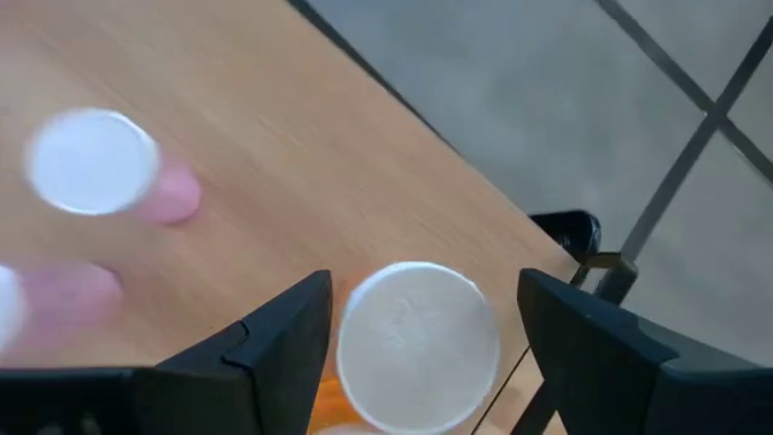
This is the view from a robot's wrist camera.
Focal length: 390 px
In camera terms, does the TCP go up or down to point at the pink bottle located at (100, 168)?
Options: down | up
up

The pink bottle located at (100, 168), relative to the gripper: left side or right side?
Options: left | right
left

